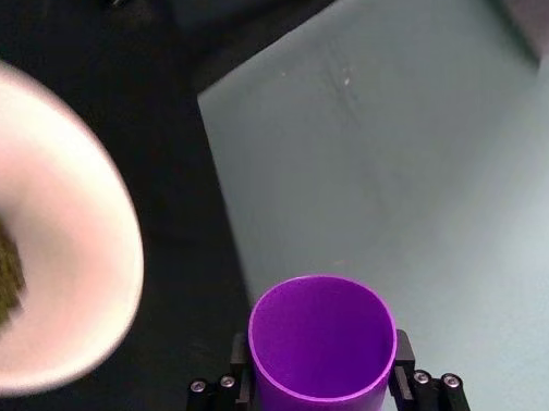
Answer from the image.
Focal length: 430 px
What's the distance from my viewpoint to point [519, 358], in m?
Roughly 0.613 m.
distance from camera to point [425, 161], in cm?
Roughly 72.5 cm.
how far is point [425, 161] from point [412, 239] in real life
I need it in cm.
Roughly 13.7 cm.
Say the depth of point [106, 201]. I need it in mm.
Roughly 228 mm.
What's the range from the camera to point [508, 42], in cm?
Roughly 70.9 cm.
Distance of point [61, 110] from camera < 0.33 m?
Yes.
